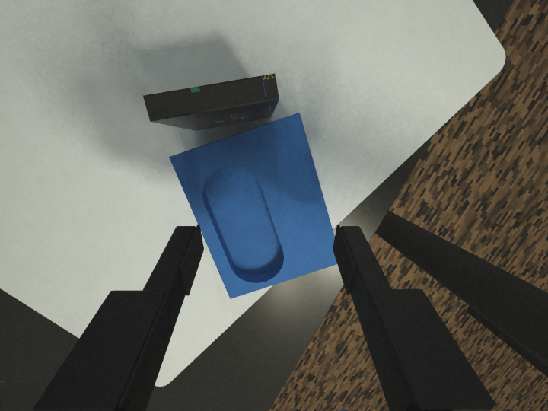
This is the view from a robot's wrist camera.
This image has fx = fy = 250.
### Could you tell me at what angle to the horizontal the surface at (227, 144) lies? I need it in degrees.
0 degrees

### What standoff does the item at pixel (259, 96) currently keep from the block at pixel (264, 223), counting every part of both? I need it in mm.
6 millimeters

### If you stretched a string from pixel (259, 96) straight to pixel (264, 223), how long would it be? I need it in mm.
102 millimeters

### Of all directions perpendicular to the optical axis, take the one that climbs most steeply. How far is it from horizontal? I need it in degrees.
14 degrees

